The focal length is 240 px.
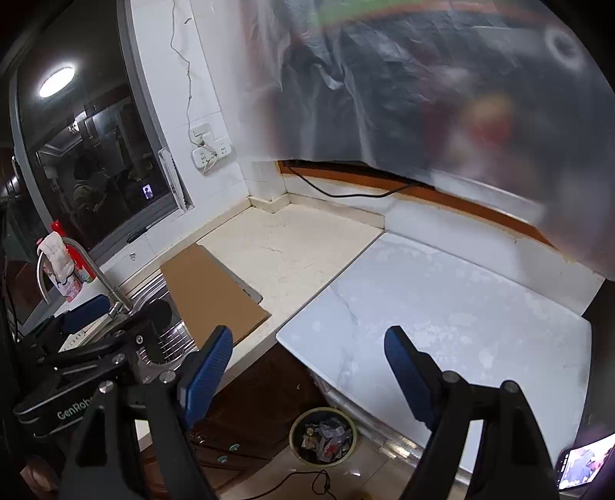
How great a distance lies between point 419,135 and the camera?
1.111 ft

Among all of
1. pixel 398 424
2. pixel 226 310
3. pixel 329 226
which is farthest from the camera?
pixel 329 226

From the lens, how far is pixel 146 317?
109mm

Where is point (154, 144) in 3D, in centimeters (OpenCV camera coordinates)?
(-56.8, -44.0, 64.6)

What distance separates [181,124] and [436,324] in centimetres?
89.2

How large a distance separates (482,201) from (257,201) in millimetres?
736

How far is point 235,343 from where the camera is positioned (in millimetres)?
415

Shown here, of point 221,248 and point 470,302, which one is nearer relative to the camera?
point 470,302

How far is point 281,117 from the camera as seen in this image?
19.59 inches

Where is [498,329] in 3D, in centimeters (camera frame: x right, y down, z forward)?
(34.3, 11.7, 30.8)

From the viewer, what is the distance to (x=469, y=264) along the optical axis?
43.9cm

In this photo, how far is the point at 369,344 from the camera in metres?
0.369

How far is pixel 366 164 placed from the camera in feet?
1.516

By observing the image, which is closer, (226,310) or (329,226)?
(226,310)

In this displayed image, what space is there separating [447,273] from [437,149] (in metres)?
0.255

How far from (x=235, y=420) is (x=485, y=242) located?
71.7 centimetres

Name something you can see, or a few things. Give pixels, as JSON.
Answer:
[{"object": "phone", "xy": [584, 465]}]

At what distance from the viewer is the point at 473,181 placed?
1.026 feet
